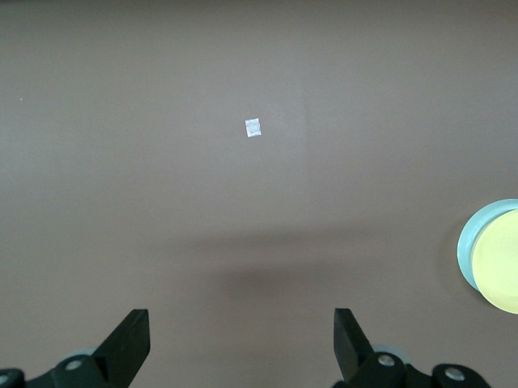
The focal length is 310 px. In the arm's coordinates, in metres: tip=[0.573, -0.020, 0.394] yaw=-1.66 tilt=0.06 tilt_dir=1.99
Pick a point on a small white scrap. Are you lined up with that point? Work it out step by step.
Small white scrap: at (252, 124)
Going straight down, the gripper lands at: (266, 206)
Error right in the picture: about -0.022 m
Error up in the picture: about 0.144 m
Picture right, in the arm's axes = (cos(yaw), sin(yaw)) = (cos(-1.66), sin(-1.66)) = (-0.089, -0.996)
Picture up, in the arm's axes = (-sin(yaw), cos(yaw)) = (0.996, -0.089)
Move = error right * picture right + error up * picture up = -0.022 * (-0.089, -0.996) + 0.144 * (0.996, -0.089) = (0.145, 0.009) m
Target = tip + move = (0.573, -0.020) + (0.145, 0.009) = (0.718, -0.011) m
Distance to move = sqrt(0.145^2 + 0.009^2) = 0.145 m
Lined up (within 0.02 m)? 0.145 >= 0.02, so no
